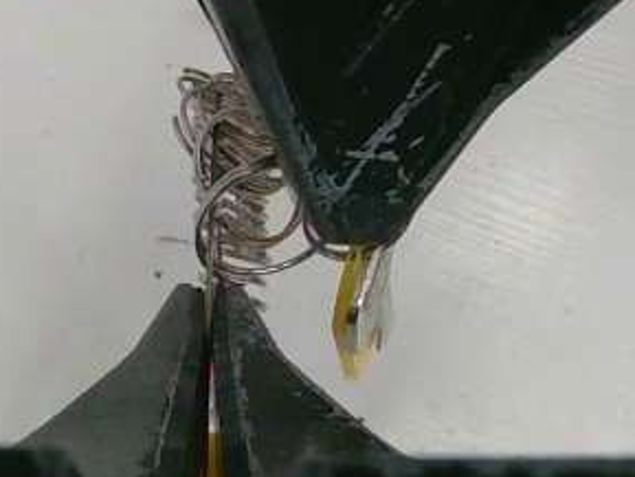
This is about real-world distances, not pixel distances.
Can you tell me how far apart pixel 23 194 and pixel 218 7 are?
32.8 centimetres

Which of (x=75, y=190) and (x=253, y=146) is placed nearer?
(x=253, y=146)

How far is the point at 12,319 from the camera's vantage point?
1.213 ft

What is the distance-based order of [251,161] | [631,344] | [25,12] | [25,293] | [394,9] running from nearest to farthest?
[394,9], [251,161], [631,344], [25,293], [25,12]

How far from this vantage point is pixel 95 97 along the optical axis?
398mm

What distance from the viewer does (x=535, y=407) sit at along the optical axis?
34.5 centimetres

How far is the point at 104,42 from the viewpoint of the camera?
15.99 inches

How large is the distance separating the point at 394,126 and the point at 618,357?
0.874ft

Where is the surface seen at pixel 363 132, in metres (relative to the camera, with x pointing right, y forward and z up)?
(0.006, 0.109, 0.013)

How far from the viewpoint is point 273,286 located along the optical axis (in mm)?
366

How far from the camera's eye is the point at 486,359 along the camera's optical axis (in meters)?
0.351

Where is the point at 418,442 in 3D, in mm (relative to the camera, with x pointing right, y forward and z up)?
(38, 344, -79)

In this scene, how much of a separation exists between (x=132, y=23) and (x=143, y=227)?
10.5cm

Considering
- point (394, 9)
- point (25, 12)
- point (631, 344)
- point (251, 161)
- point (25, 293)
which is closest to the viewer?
point (394, 9)

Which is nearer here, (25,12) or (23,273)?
(23,273)

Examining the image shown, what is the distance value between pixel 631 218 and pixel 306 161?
284 mm

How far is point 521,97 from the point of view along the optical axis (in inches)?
15.03

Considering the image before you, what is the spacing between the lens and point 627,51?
384 millimetres

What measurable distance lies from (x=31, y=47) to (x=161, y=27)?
0.218ft

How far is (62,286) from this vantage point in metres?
0.372

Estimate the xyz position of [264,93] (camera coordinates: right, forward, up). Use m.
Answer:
(-0.006, 0.097, 0.016)

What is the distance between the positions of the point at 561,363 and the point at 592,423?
0.95 inches

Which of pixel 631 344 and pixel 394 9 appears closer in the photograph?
pixel 394 9
